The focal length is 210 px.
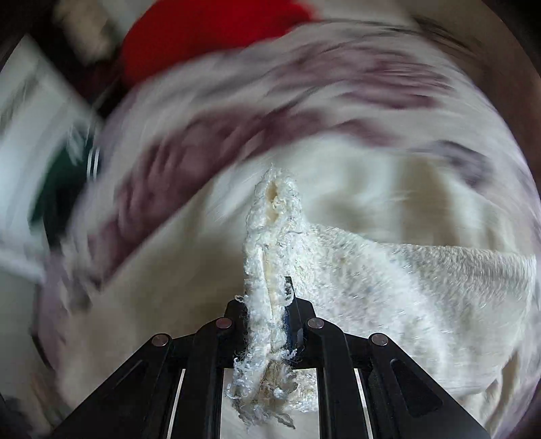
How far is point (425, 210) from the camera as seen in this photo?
0.438 ft

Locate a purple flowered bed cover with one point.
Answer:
(210,135)

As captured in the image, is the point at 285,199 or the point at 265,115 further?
the point at 265,115

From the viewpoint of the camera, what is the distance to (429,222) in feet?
0.42

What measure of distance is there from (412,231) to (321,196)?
77 millimetres

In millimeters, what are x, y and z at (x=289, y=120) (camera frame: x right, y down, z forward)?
(21, -114, 198)

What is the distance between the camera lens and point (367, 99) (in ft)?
0.65

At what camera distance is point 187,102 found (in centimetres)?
25.9

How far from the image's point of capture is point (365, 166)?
0.16m

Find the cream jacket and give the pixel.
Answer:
(389,277)

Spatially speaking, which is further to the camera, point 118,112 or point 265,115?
point 118,112

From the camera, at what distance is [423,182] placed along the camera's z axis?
0.14 meters

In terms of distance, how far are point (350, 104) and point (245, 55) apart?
0.28 metres

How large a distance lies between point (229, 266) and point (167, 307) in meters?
0.06

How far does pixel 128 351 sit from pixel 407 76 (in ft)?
1.70

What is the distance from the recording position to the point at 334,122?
18.8 cm

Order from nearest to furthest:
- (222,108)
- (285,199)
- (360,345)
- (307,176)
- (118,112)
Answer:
(360,345) < (285,199) < (307,176) < (222,108) < (118,112)

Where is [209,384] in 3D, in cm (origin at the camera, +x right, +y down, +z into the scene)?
(-1.7, 4.4, 4.6)

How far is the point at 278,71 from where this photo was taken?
0.26m
